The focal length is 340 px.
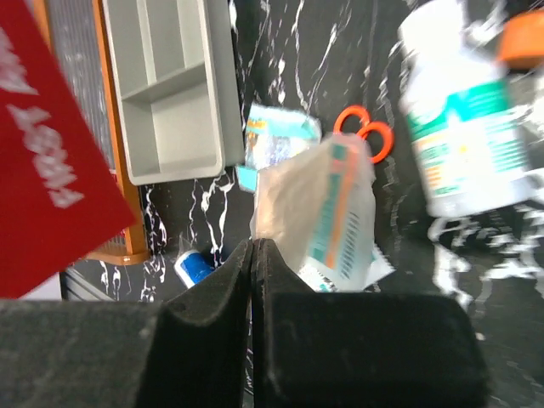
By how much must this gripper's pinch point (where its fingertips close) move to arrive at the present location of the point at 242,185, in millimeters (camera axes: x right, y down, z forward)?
(-17, -35, 133)

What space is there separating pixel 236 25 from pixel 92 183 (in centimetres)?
17.7

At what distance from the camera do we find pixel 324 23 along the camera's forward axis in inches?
8.88

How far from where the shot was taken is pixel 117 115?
0.364 meters

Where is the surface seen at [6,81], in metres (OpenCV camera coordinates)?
(-0.111, -0.053, 0.138)

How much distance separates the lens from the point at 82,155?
0.173 m

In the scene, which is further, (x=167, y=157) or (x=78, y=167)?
(x=167, y=157)

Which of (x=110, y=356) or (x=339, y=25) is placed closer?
(x=110, y=356)

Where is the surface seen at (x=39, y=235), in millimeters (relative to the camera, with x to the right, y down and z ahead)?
(-114, 14, 162)

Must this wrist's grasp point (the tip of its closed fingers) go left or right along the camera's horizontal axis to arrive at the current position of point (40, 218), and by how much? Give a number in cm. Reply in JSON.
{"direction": "left", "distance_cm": 10.5}

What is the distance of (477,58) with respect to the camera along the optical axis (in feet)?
0.486

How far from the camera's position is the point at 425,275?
209 mm

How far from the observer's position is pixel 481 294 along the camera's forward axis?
0.625 ft

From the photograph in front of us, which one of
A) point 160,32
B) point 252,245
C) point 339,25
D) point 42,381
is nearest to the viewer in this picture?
point 42,381

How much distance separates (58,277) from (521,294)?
2.239 ft

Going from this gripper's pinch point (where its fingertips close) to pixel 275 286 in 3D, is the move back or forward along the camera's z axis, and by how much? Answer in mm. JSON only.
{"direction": "back", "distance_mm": 61}

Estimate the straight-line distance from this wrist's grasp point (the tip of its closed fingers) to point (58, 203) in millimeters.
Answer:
103

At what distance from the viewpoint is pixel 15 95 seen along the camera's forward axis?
0.140 m

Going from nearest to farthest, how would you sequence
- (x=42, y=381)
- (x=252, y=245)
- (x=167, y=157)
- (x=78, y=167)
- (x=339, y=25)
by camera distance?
(x=42, y=381)
(x=252, y=245)
(x=78, y=167)
(x=339, y=25)
(x=167, y=157)

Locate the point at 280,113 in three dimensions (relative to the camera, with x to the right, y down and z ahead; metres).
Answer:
(0.005, -0.068, 0.242)

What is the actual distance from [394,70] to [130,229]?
314mm

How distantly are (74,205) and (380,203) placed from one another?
18.1cm

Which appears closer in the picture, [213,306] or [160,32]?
[213,306]

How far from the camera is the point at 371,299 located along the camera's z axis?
34 millimetres

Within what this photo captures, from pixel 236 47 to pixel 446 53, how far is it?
0.579 ft

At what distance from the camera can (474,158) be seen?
146 millimetres

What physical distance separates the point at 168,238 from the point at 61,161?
0.735ft
